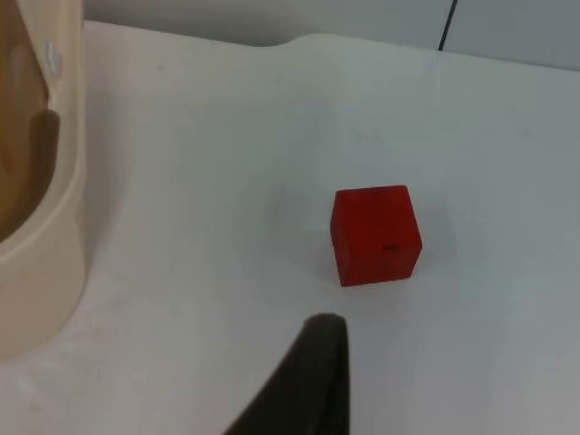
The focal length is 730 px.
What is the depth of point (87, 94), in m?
0.575
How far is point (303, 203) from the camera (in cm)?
54.4
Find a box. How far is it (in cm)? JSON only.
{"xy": [39, 218], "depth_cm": 35.3}
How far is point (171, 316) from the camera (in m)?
0.476
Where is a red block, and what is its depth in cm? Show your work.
Location: (376, 236)
Endpoints: (370, 188), (382, 283)
Span in the image = √((382 − 370)² + (283 − 188)²) = 96 px
Actual span ≈ 6.7 cm
Depth = focal length × actual span / span in the image = 730 × 6.7 / 96 = 50.9 cm
